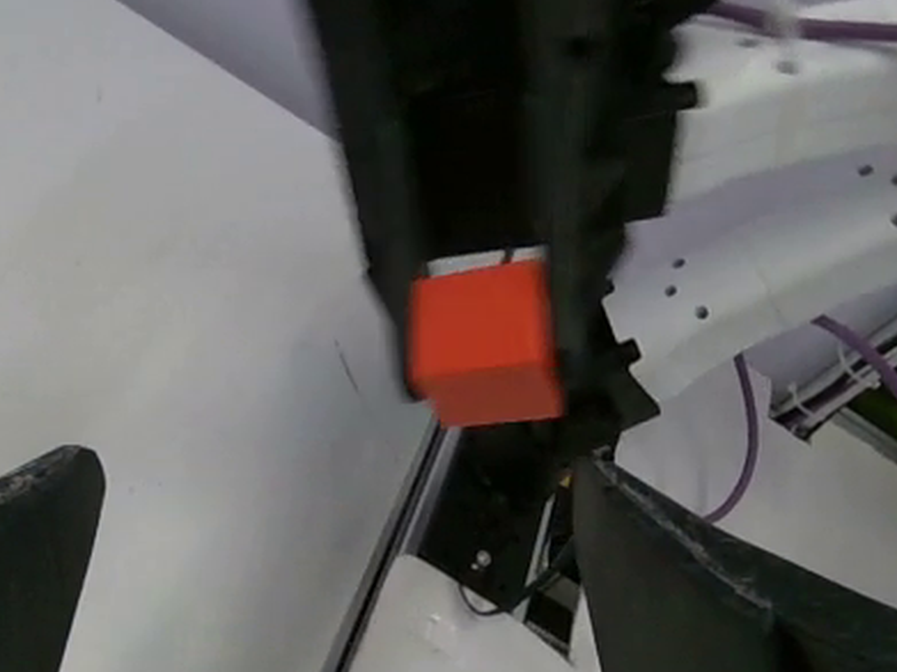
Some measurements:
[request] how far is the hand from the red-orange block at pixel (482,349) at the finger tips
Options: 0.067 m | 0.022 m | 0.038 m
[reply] 0.067 m
